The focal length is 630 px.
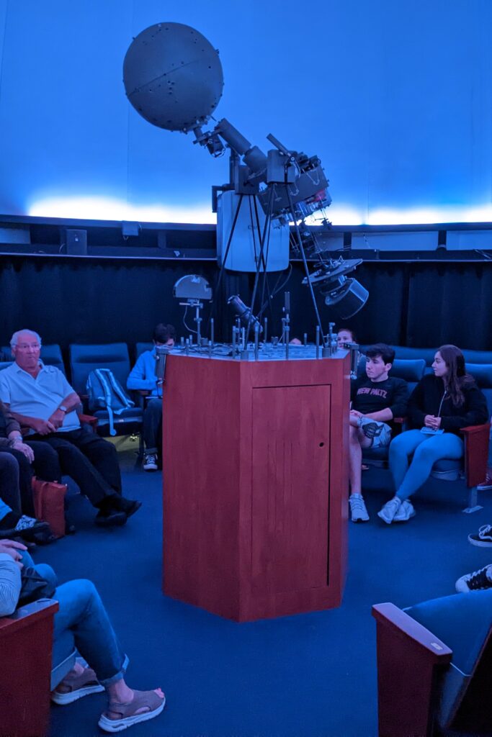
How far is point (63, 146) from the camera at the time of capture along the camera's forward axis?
254 inches

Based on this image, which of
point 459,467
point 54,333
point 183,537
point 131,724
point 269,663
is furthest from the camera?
point 54,333

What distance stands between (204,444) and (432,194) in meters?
5.27

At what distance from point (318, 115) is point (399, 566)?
533 cm

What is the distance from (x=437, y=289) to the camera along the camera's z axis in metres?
6.38

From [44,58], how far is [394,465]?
5.28 m

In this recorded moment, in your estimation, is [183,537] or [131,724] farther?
[183,537]

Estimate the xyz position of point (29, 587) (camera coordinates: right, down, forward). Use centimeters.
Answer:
(-57, 58, 166)

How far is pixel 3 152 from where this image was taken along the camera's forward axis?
6.28 metres

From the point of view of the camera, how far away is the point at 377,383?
4473 mm

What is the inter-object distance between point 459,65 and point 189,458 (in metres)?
5.92

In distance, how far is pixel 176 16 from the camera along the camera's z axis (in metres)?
6.75

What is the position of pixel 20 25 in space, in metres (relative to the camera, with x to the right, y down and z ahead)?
(-2.22, -3.38, 6.21)

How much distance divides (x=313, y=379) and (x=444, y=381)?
1.93 meters

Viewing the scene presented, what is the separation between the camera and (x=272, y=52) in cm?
685

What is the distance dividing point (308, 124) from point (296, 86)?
421 mm

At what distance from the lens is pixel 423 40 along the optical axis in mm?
6730

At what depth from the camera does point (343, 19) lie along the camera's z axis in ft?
22.4

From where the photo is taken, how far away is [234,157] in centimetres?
291

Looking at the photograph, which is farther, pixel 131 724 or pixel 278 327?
pixel 278 327

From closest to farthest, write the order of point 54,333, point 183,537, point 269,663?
point 269,663
point 183,537
point 54,333

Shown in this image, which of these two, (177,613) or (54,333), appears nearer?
(177,613)

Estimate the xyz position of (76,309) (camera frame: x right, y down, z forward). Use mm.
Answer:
(-1690, -593, 6289)
